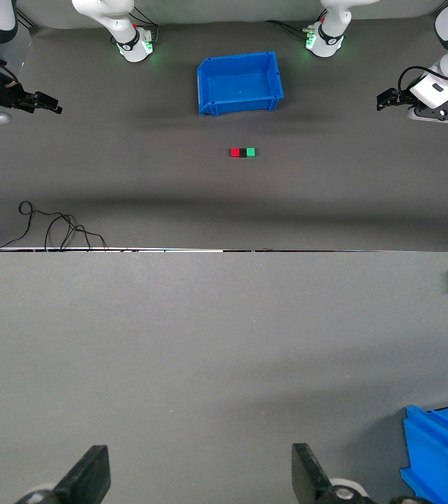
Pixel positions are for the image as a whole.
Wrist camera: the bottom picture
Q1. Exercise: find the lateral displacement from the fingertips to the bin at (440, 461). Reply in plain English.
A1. 31.8 cm right, roughly.

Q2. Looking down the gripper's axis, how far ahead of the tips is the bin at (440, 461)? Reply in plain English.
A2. 26.3 cm.

